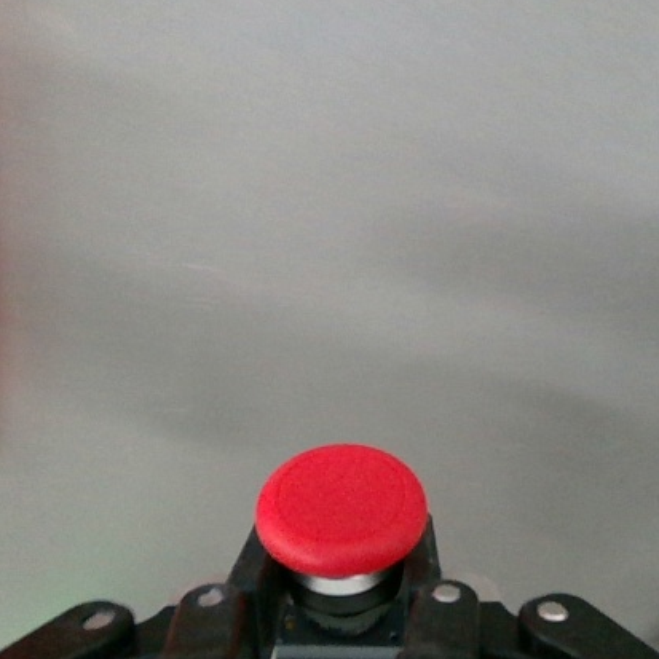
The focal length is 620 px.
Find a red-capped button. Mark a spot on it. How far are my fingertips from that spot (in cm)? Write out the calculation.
Where the fingertips would meet: pixel (345, 575), depth ≈ 16.4 cm
Red-capped button: pixel (342, 511), depth ≈ 13.6 cm
Ahead = object depth − fingertip depth = 13.6 − 16.4 = -2.8 cm
Right of the fingertips ≈ 0.1 cm
Down from the fingertips ≈ -2.5 cm
Total distance = √(ahead² + right² + down²) = √((-2.8)² + 0.1² + (-2.5)²) = 3.8 cm
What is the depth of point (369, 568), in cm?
12.8
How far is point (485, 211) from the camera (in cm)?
26.7
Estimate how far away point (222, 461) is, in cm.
34.5
